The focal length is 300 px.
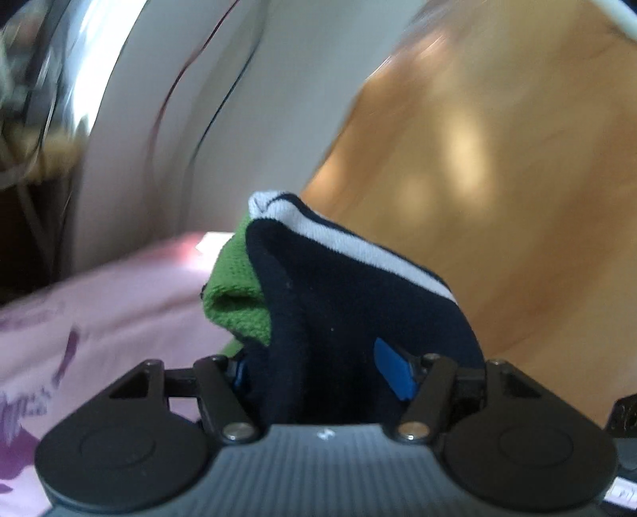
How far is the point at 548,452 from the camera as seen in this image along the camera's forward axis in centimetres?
4.1

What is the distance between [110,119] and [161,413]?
0.333 meters

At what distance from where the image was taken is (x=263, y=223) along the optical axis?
12.4cm

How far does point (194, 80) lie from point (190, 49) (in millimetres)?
46

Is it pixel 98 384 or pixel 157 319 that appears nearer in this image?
pixel 98 384

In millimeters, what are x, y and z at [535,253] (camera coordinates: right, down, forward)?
(205, -18, 239)

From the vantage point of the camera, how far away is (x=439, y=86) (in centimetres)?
22.3

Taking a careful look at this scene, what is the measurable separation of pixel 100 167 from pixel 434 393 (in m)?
0.384

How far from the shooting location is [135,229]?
13.59 inches

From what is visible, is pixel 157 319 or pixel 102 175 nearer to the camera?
pixel 157 319

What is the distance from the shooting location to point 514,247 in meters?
0.245

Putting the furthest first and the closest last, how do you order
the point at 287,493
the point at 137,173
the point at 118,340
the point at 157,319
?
the point at 137,173 > the point at 157,319 > the point at 118,340 > the point at 287,493

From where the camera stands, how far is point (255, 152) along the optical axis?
1.022 ft

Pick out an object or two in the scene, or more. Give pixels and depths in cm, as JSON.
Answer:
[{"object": "small navy knitted garment", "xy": [350, 294], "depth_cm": 13.2}, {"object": "pink printed sheet", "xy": [100, 318], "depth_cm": 17.2}]

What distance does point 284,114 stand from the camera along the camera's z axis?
11.35 inches

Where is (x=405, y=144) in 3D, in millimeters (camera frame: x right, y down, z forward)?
(74, -120, 255)

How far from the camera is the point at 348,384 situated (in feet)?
0.389

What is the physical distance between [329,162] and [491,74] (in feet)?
0.623
